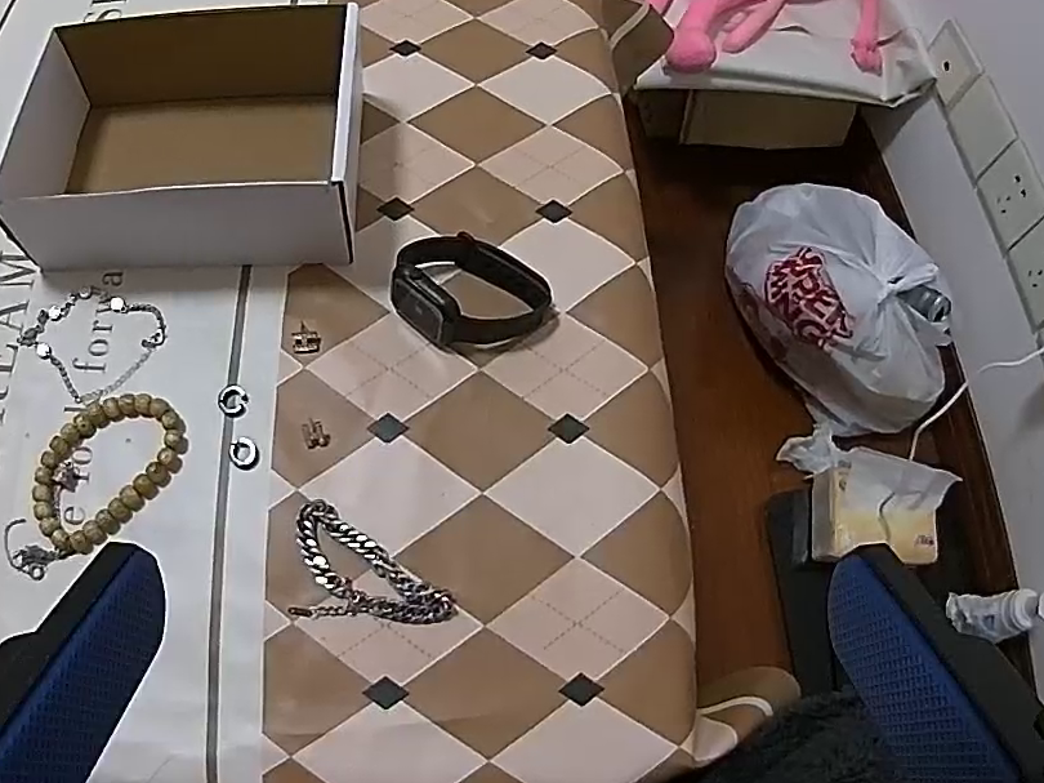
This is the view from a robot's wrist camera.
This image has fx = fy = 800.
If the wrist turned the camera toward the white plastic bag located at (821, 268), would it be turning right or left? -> right
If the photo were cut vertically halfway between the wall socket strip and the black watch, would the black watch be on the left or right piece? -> left
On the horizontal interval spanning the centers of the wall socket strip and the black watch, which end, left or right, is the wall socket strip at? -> right
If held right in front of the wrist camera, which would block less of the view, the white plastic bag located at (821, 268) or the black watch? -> the black watch
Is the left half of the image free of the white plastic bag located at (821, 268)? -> yes
